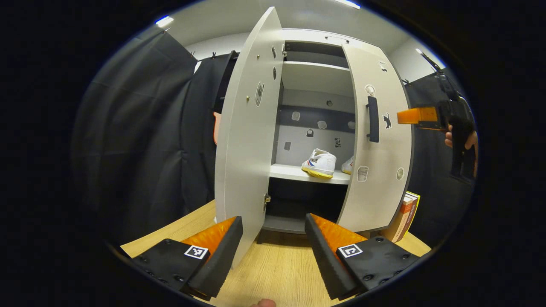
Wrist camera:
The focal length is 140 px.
The distance from pixel (210, 146) to the dark handle at (372, 118) is 90.8 cm.
The actual distance between pixel (231, 104) and pixel (290, 249) is close to 53.2 cm.
Between pixel (210, 146) and pixel (238, 223), the nearer to the camera turns out to be pixel (238, 223).
The distance from the camera to pixel (290, 249) is 39.0 cm.
